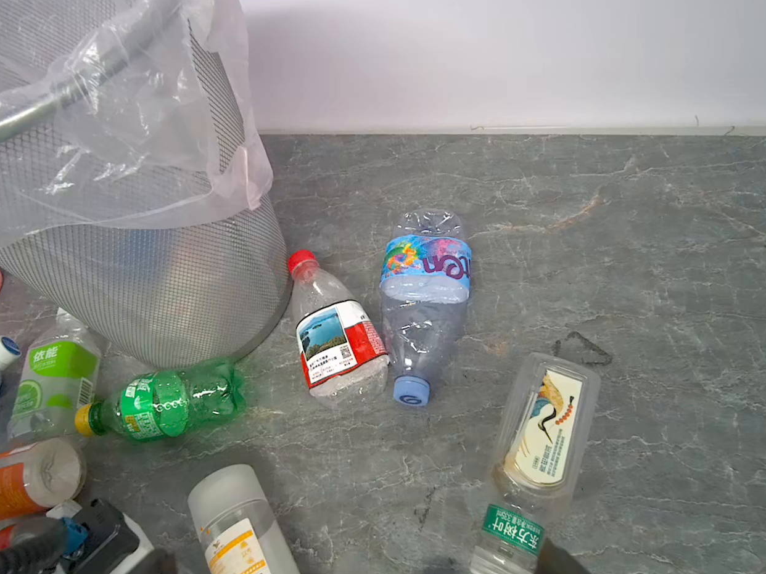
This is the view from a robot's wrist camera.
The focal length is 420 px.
Query: For the green bottle at (166,404), the stationary target, which direction must the colourful label at (417,254) be moved horizontally in the image?
Result: left
Query: Compared to the green bottle at (166,404), is the colourful label at (417,254) down or up on screen?
Result: up
